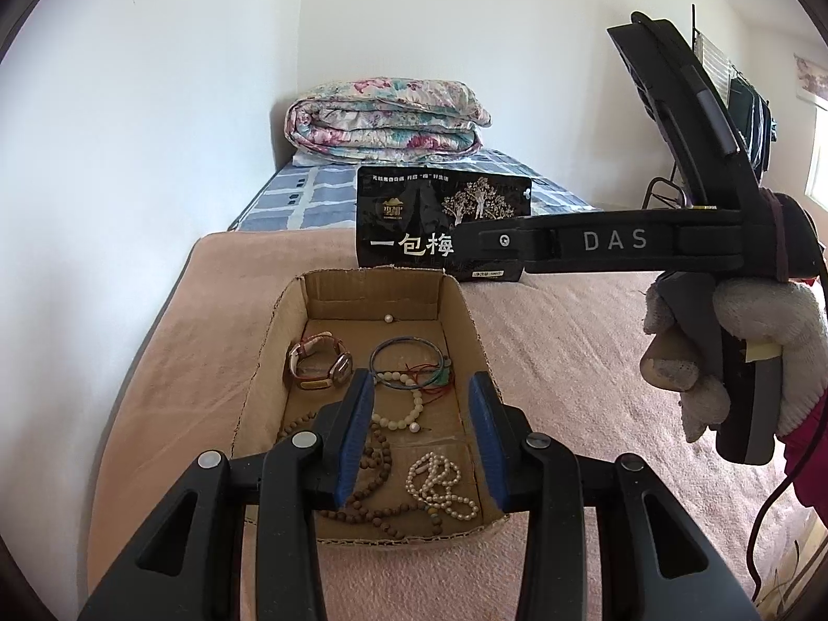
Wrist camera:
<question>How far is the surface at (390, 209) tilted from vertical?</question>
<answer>23°</answer>
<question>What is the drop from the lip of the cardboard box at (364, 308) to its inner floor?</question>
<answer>5.5 cm</answer>
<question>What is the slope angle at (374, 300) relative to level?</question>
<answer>74°</answer>
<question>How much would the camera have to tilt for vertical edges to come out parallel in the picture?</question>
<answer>39°</answer>
